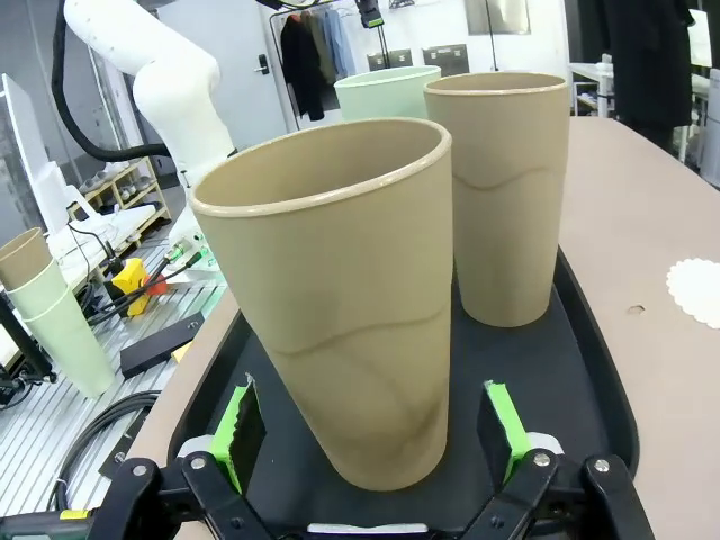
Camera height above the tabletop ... 7.6 inches
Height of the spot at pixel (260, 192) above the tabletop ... 5.6 inches
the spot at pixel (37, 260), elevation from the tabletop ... 2.7 inches
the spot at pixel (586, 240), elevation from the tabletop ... 0.0 inches
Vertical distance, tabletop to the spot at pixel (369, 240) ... 5.7 inches
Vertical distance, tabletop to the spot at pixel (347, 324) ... 4.7 inches
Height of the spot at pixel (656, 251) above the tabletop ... 0.0 inches
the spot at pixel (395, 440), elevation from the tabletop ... 2.0 inches
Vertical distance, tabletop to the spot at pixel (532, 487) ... 3.9 inches
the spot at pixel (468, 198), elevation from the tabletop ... 3.9 inches
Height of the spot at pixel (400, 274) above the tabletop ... 5.2 inches
